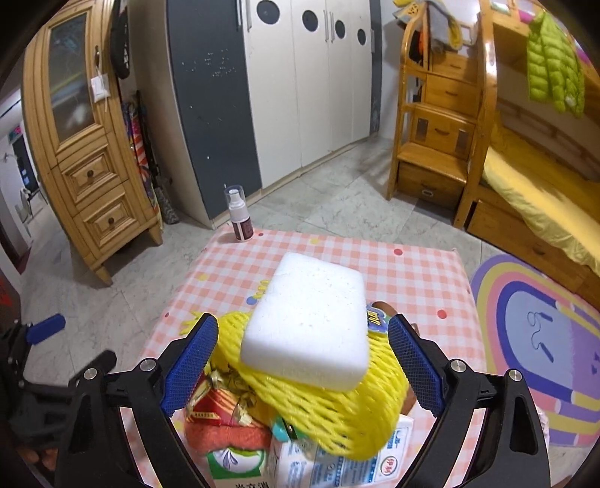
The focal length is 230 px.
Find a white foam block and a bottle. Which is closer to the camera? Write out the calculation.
White foam block: pixel (305, 332), depth ≈ 11.7 cm
Bottle: pixel (234, 193), depth ≈ 34.2 cm
Depths: 11.7 < 34.2
Closer to the camera: white foam block
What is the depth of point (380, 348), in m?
0.159
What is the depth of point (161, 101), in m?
0.718
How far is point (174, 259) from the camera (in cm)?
100.2
